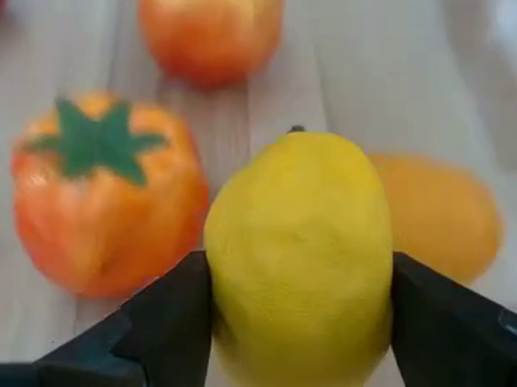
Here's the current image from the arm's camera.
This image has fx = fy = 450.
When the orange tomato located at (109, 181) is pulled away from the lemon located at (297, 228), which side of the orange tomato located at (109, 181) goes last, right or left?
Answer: right
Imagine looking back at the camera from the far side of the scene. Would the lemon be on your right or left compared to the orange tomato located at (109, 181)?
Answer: left
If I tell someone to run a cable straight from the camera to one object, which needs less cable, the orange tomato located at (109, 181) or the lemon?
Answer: the lemon
